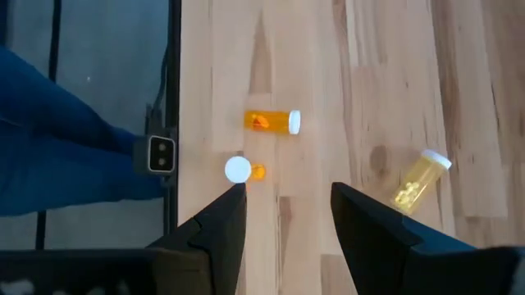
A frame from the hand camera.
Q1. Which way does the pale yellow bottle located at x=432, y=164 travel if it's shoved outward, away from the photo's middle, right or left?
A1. right

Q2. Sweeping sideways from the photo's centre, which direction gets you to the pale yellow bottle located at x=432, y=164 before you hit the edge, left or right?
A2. right

